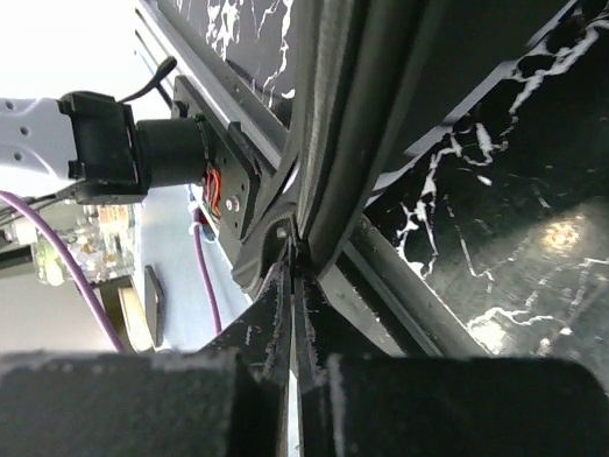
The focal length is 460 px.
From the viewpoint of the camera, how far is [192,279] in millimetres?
572

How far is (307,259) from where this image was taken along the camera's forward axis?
0.137 m

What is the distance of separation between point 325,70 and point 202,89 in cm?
38.0

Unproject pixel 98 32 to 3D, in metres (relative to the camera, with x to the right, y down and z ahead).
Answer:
(-0.279, -0.266, 0.605)

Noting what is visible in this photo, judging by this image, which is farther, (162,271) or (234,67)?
(162,271)

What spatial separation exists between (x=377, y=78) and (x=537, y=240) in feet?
0.396

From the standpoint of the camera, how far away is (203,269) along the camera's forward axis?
48.4 centimetres

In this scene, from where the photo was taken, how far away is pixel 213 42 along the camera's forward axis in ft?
1.330

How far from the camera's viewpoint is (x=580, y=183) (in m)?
0.158

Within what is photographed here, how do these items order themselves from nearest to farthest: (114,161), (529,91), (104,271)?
(529,91) < (114,161) < (104,271)

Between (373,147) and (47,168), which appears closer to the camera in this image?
(373,147)

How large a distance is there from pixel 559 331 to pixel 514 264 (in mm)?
30

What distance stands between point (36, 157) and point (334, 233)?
273 millimetres

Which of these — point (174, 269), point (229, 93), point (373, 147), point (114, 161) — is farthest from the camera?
point (174, 269)

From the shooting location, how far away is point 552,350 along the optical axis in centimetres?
17.7

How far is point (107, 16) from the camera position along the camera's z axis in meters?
0.597

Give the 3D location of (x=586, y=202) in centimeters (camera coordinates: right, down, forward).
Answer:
(9.7, -0.9, 15.7)

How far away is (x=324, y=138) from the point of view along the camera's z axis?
100 millimetres

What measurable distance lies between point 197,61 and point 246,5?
12.5cm

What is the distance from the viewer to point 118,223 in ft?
2.915

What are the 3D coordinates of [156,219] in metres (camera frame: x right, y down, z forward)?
(-0.224, -0.013, 0.688)

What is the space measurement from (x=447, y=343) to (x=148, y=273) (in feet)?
2.060
